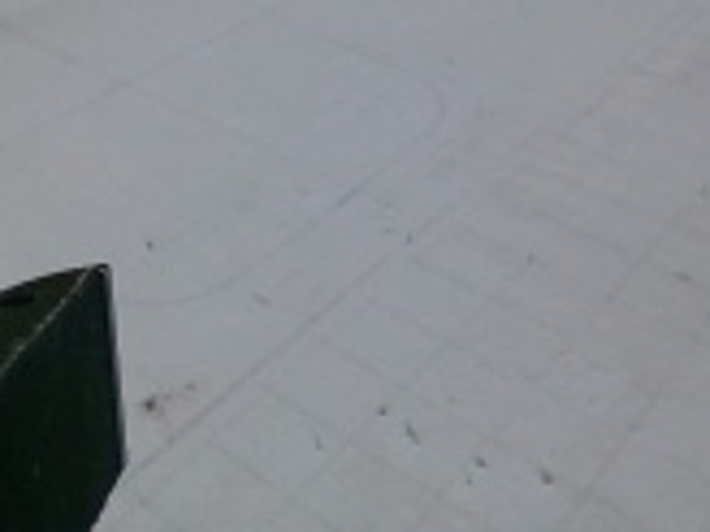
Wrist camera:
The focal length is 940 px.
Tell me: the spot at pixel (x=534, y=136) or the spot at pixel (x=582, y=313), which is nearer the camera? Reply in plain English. Looking at the spot at pixel (x=534, y=136) and the spot at pixel (x=582, y=313), what sits nearer the lens is the spot at pixel (x=582, y=313).
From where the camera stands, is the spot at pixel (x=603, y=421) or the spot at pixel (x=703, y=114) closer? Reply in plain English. Of the spot at pixel (x=603, y=421) and the spot at pixel (x=703, y=114), the lower depth value goes to the spot at pixel (x=603, y=421).
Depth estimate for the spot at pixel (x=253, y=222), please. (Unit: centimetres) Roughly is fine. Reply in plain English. Seen from the camera, the spot at pixel (x=253, y=222) lies at a depth of 27 cm.
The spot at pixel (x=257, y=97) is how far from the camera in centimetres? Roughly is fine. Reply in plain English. The scene depth at the spot at pixel (x=257, y=97) is 32 cm.
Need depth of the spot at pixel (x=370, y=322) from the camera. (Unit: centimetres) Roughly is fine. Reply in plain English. The scene depth at the spot at pixel (x=370, y=322) is 24 cm.
